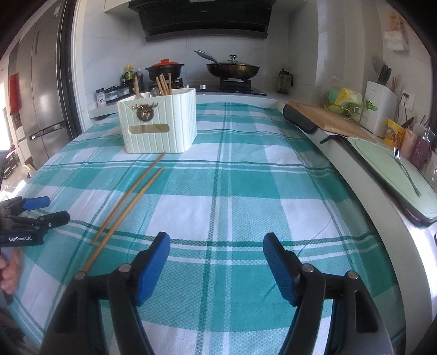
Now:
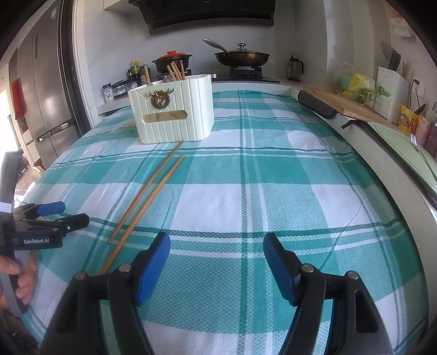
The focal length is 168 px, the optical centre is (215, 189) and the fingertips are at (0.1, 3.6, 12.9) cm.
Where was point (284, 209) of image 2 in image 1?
[249, 222]
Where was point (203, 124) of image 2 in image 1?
[184, 137]
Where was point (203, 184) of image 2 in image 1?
[178, 195]
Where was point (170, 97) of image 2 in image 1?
[154, 111]
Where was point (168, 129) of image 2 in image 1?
[151, 140]
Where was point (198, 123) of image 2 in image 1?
[179, 137]
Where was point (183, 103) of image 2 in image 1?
[166, 118]
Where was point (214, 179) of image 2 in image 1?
[188, 191]
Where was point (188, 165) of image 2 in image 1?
[167, 177]
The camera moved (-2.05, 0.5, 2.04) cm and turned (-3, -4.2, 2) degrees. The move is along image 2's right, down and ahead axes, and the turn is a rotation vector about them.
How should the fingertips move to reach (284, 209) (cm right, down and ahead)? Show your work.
In image 1: (249, 222)
Lens distortion: too large to triangulate
Estimated depth: about 18.2 cm
Right of the camera: about 7.9 cm
Down from the camera: about 2.4 cm
Offset = (right, down, depth) - fingertips = (7.9, 2.4, 18.2) - (0.1, 3.6, 12.9) = (7.8, -1.2, 5.3) cm
Would closing now pinch that exact spot? no
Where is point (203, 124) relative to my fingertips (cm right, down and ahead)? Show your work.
In image 1: (184, 137)
Lens distortion: small
Corrected for the turn = (184, 137) rotated by (3, 4.2, -2) degrees = (194, 129)
Parallax in x = 194 - 203 = -9 px, too small to triangulate
Estimated depth: about 30.9 cm
Right of the camera: about -2.4 cm
Down from the camera: about -12.6 cm
Offset = (right, down, depth) - fingertips = (-2.4, -12.6, 30.9) - (0.1, 3.6, 12.9) = (-2.5, -16.2, 18.0) cm
Would closing now pinch that exact spot? no
